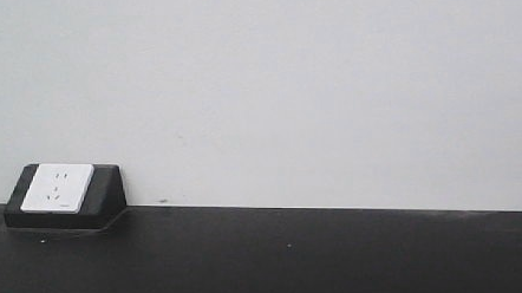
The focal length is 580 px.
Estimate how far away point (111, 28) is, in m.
0.811
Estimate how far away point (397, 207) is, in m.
0.894
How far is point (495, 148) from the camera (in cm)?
84.3
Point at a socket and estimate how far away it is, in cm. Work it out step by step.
Location: (60, 193)
Endpoints: (28, 187), (86, 187)
Size in the image = 86 − 28 = 58 px
True size ≈ 8.8 cm
Distance from the camera = focal length × true size ÷ size in the image = 580 × 8.8 ÷ 58 = 88.0 cm
